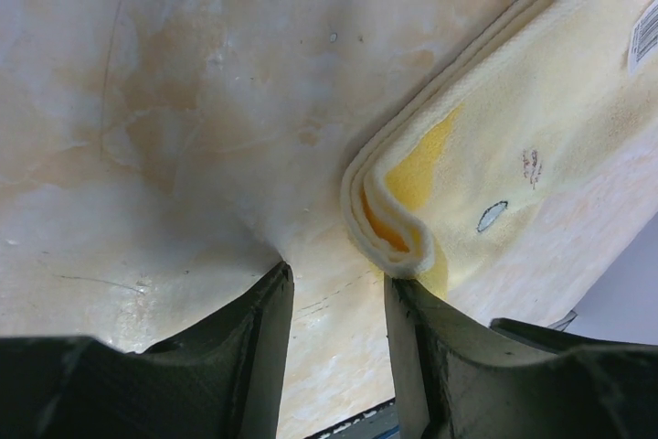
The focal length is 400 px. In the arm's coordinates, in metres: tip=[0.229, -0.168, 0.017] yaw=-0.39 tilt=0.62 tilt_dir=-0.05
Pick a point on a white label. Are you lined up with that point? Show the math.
White label: pixel (656, 36)
Going straight down, the gripper lands at: (318, 251)
Error right in the picture ≈ 0.177 m
Error up in the picture ≈ 0.061 m
Picture right, in the arm's axes = (cos(yaw), sin(yaw)) = (cos(-0.39), sin(-0.39)) = (0.925, -0.380)
Picture up, in the arm's axes = (-sin(yaw), cos(yaw)) = (0.380, 0.925)
Move = error right * picture right + error up * picture up = 0.177 * (0.925, -0.380) + 0.061 * (0.380, 0.925) = (0.187, -0.011) m
New position = tip + move = (0.229, -0.168) + (0.187, -0.011) = (0.416, -0.179) m
Length of the move = sqrt(0.187^2 + (-0.011)^2) = 0.187 m
Lined up (within 0.02 m)? 0.187 >= 0.02, so no
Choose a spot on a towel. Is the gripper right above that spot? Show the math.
Towel: pixel (578, 70)
Going straight down, the gripper lands at: (318, 251)
Error right in the picture ≈ 0.124 m
Error up in the picture ≈ 0.053 m
Picture right, in the arm's axes = (cos(yaw), sin(yaw)) = (cos(-0.39), sin(-0.39)) = (0.925, -0.380)
Picture up, in the arm's axes = (-sin(yaw), cos(yaw)) = (0.380, 0.925)
Move = error right * picture right + error up * picture up = 0.124 * (0.925, -0.380) + 0.053 * (0.380, 0.925) = (0.135, 0.002) m
New position = tip + move = (0.229, -0.168) + (0.135, 0.002) = (0.364, -0.166) m
Length of the move = sqrt(0.135^2 + 0.002^2) = 0.135 m
Lined up (within 0.02 m)? 0.135 >= 0.02, so no
